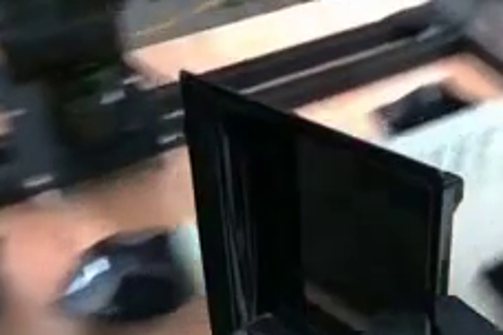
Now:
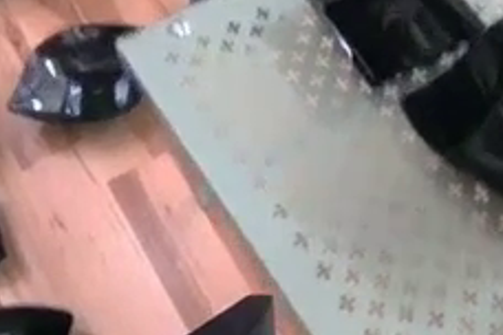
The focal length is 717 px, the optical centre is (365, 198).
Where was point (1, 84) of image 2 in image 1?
[43, 285]
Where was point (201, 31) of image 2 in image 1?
hidden
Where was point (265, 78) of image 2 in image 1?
hidden
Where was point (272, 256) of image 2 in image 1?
out of view
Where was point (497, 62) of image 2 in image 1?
out of view
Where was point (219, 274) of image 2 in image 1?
out of view
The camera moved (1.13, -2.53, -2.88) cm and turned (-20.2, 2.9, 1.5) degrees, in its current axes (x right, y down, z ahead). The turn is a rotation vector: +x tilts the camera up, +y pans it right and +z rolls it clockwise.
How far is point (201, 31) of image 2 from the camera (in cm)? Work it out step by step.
Same point in image 1: hidden, so can't triangulate
Depth ≈ 33.5 cm
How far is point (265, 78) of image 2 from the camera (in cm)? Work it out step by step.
Same point in image 1: hidden, so can't triangulate
Depth ≈ 32.3 cm
